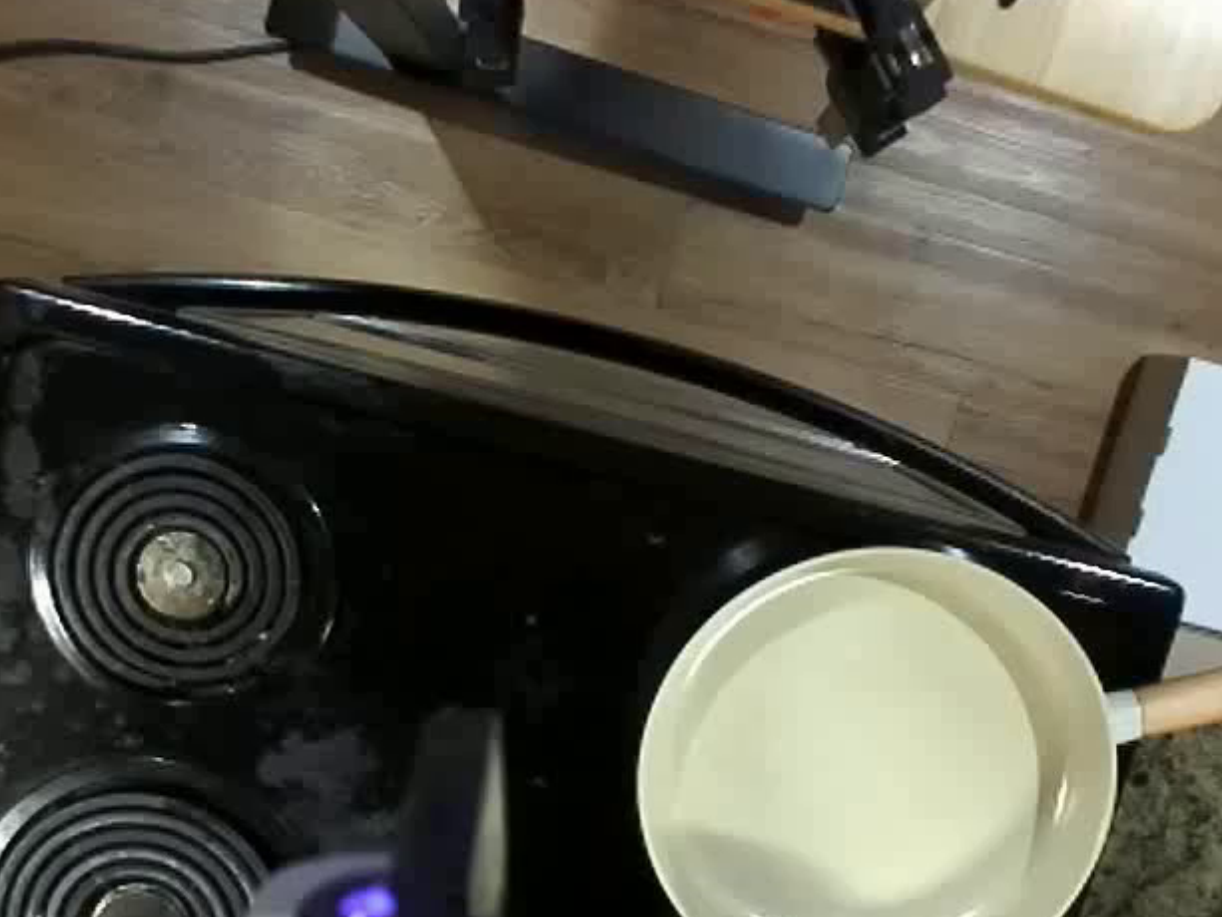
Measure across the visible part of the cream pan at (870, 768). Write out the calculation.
Real span ≈ 22.9 cm
Edge pixels: (841, 553), (1089, 870)
Span in pixels = √((1089 − 841)² + (870 − 553)²) = 402 px
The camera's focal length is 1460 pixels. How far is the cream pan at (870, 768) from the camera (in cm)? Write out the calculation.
Depth = focal length × real span / span in pixels = 1460 × 22.9 / 402 = 83.2 cm
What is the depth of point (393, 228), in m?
2.031
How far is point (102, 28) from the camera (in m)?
1.968
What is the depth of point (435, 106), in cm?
199.8
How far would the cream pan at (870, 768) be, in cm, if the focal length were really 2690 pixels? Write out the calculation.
Depth = focal length × real span / span in pixels = 2690 × 22.9 / 402 = 153.2 cm
